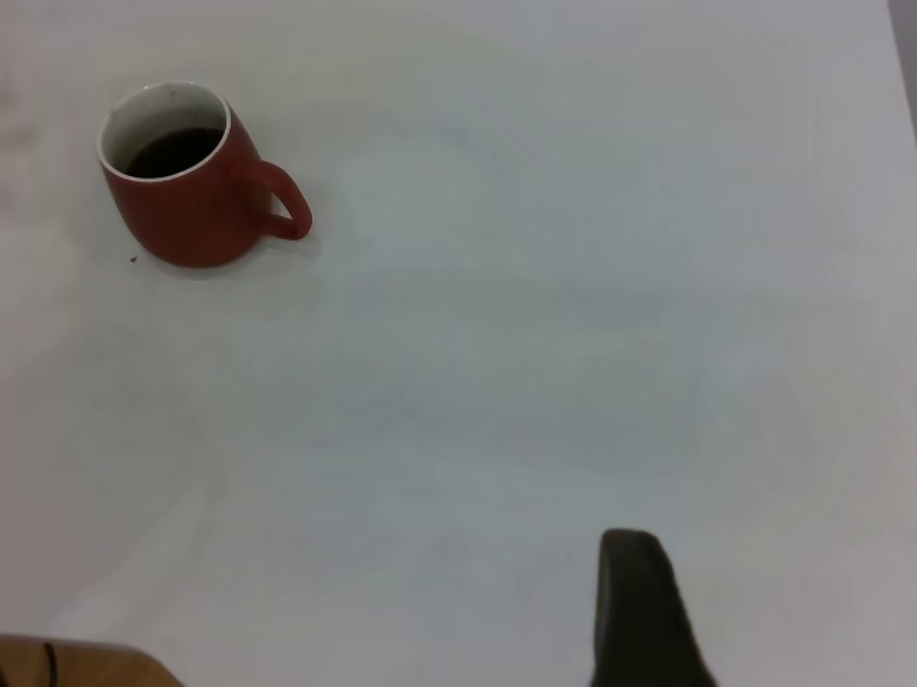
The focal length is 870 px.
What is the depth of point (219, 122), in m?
0.540
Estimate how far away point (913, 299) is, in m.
0.540
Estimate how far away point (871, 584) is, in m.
0.458
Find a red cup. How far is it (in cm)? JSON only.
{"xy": [195, 201], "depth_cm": 52.2}
